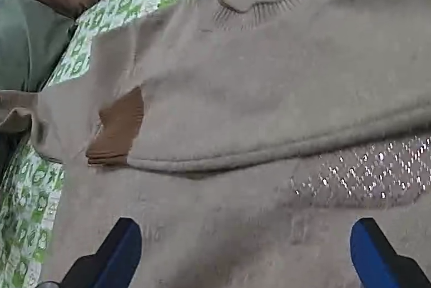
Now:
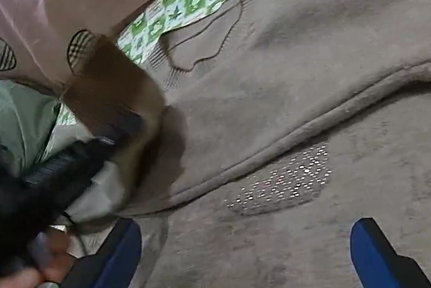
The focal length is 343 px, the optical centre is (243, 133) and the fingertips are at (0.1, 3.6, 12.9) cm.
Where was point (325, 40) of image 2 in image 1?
[430, 19]
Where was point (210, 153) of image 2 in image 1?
[267, 116]
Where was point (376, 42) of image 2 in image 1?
out of view
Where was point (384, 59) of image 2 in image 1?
out of view
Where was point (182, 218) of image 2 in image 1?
[223, 189]
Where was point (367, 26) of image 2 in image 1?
out of view
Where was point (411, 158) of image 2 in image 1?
out of view
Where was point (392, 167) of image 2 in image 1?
out of view
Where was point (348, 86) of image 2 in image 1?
out of view
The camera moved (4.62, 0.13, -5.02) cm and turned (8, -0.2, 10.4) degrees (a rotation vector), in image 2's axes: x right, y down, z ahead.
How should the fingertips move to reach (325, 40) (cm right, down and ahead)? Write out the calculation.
Match in image 1: (430, 19)
Lens distortion: too large to triangulate
Estimated depth ≈ 24.6 cm
Right of the camera ≈ 6.1 cm
Down from the camera ≈ -7.0 cm
Offset = (right, down, depth) - fingertips = (6.1, -7.0, 24.6) - (0.1, 3.6, 12.9) = (6.0, -10.6, 11.7) cm
Would closing now pinch that exact spot? no
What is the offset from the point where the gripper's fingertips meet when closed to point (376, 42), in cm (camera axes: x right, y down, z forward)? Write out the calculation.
Match in image 1: out of view, so can't triangulate
Estimated depth ≈ 20.7 cm
Right of the camera ≈ 8.7 cm
Down from the camera ≈ -6.0 cm
Offset = (right, down, depth) - fingertips = (8.7, -6.0, 20.7) - (0.1, 3.6, 12.9) = (8.6, -9.6, 7.8) cm
Would closing now pinch that exact spot? no
